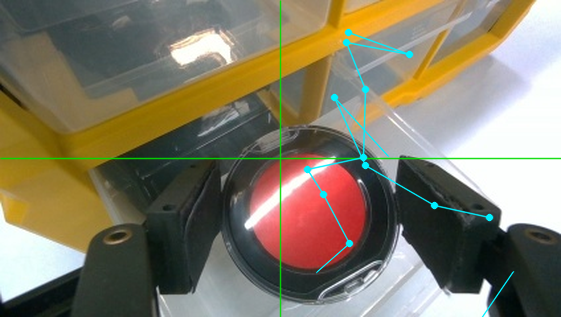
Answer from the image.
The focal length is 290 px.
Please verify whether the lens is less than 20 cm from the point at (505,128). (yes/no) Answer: No
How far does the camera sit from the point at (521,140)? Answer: 25.7 cm
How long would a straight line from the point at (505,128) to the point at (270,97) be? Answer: 21.9 cm
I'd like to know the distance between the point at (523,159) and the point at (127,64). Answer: 30.3 cm
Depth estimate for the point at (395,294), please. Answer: 18.6 cm
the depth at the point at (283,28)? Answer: 11.7 cm
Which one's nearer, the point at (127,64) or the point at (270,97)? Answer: The point at (127,64)
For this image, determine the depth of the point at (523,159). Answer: 24.7 cm
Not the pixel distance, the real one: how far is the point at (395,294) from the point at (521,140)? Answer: 19.0 cm
